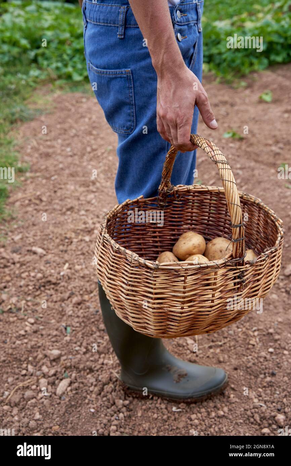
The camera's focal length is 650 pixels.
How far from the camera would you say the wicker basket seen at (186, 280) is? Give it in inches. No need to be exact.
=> 50
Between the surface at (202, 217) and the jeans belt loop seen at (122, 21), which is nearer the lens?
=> jeans belt loop seen at (122, 21)
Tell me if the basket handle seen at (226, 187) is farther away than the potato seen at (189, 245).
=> no
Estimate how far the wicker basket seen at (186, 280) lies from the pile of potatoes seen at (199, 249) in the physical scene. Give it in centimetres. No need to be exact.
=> 29
